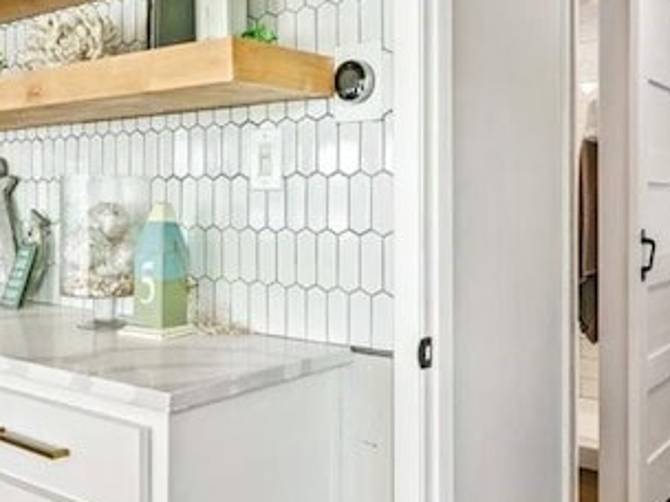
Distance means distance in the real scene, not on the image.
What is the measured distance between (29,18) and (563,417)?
6.40ft

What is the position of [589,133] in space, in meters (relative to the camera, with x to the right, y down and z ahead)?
(1.25, -0.59, 3.95)

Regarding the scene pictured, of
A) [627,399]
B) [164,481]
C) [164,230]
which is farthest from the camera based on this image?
[627,399]

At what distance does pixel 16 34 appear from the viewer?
2.22 m

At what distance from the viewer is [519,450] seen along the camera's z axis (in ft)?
7.16

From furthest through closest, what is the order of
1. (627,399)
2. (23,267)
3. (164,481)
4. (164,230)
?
(627,399) > (23,267) > (164,230) > (164,481)

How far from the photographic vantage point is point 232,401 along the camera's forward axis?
1.34 metres

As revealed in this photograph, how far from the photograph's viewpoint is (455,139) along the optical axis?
182cm

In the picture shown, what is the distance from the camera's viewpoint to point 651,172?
300 cm

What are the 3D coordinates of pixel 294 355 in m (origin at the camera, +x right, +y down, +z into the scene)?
(-0.08, 0.19, 1.51)

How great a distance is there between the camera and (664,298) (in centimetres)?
319

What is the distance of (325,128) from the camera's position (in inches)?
63.3

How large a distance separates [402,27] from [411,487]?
0.87 m

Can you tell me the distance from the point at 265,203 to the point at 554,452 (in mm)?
1260

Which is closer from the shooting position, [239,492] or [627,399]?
[239,492]

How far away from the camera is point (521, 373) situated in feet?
7.17

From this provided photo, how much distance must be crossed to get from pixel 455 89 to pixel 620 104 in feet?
4.35

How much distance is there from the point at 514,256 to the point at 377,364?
2.35 feet

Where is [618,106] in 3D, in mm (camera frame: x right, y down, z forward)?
(1026, -530, 2920)

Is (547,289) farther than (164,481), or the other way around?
(547,289)

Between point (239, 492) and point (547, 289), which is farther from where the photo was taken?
point (547, 289)

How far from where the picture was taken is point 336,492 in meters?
1.61

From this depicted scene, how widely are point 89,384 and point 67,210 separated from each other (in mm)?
701
